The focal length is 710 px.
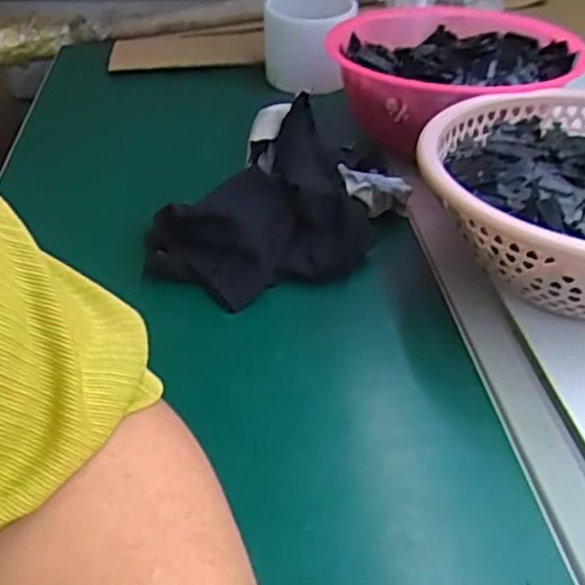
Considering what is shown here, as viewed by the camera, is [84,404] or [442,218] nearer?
[84,404]

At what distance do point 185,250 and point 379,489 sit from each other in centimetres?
19.1

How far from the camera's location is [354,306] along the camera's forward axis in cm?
41.9

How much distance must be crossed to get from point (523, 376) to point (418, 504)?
0.327ft

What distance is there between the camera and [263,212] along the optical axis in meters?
0.43

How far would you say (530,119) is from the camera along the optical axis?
0.46m

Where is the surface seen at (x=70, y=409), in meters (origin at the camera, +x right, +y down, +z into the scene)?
(-0.068, 0.036, 0.219)

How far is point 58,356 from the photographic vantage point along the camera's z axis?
0.22 metres

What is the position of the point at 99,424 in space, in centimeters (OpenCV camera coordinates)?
(-6.1, 4.1, 22.5)

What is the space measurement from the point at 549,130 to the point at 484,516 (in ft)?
0.87

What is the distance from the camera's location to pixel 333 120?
593mm

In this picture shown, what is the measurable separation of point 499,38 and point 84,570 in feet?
1.66

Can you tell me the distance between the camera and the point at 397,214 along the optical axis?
1.605 ft

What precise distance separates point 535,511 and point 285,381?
0.14 meters

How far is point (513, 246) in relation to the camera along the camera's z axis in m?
0.35

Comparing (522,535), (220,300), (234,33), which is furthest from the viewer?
(234,33)

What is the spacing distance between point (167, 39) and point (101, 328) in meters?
0.64

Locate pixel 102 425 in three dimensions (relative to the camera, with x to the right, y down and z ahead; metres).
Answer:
(-0.060, 0.042, 0.226)

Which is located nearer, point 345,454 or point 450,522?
point 450,522

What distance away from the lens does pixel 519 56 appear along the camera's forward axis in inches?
20.36

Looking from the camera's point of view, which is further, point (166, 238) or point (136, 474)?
point (166, 238)

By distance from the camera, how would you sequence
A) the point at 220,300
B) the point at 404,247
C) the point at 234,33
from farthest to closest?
1. the point at 234,33
2. the point at 404,247
3. the point at 220,300

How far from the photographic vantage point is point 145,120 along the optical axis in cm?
77.1
